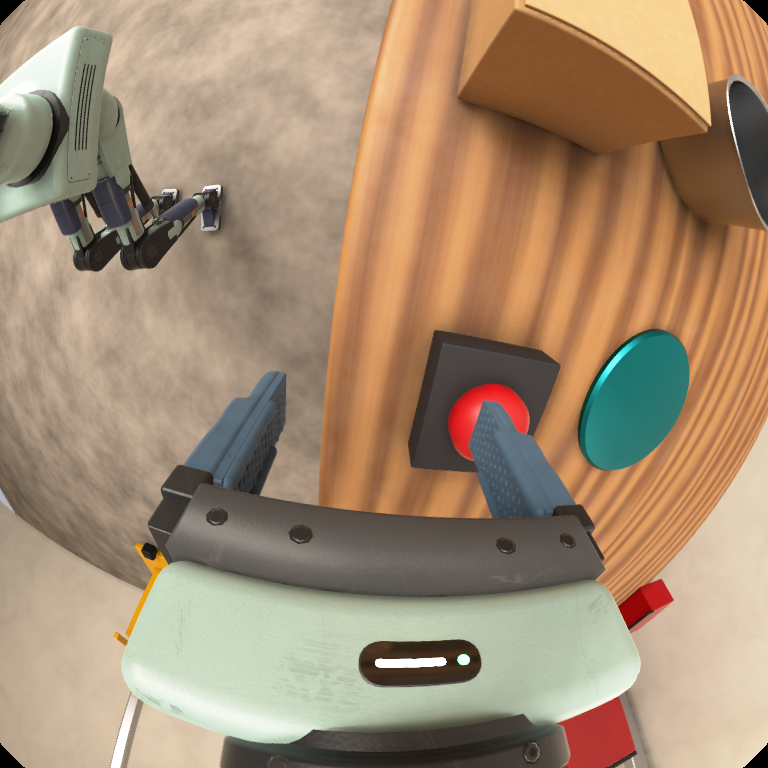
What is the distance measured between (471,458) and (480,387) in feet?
0.175

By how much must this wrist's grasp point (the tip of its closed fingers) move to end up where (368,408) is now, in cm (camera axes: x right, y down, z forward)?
(-1.3, 0.7, 11.9)

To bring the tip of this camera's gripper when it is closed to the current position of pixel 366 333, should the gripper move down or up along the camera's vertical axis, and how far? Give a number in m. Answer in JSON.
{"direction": "up", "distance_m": 0.053}

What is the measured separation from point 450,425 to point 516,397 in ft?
0.174

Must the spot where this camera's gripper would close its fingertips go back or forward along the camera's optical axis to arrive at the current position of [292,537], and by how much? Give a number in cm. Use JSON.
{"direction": "back", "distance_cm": 9.9}

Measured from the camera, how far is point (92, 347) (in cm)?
103.8

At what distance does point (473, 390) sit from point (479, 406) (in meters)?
0.017

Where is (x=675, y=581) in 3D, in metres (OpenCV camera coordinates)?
(1.879, 1.273, 1.125)

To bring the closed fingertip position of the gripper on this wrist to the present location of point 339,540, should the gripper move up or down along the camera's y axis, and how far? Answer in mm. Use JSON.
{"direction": "down", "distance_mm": 17}

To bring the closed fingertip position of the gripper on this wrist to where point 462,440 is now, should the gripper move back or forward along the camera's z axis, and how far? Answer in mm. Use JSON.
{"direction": "forward", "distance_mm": 65}

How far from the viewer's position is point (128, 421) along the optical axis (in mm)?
1209

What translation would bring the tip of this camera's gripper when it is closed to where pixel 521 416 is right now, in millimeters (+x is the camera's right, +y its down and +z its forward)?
(98, 9, 56)

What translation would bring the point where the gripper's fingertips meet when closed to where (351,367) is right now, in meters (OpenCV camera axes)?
(-0.026, -0.027, 0.102)

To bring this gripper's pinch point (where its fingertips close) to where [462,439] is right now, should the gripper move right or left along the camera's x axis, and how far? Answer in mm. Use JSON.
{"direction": "right", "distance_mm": 56}

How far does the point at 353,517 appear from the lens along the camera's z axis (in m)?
0.062

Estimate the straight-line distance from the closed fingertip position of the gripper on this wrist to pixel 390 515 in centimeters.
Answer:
9.0

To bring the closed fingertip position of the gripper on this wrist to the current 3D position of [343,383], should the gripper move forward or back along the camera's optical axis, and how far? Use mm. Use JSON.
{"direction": "forward", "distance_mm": 108}

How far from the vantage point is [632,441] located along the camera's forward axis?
0.288m

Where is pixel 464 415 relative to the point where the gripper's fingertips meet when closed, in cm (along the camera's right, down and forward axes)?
(5.6, 0.8, 6.2)

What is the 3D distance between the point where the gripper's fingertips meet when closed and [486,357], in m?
0.102
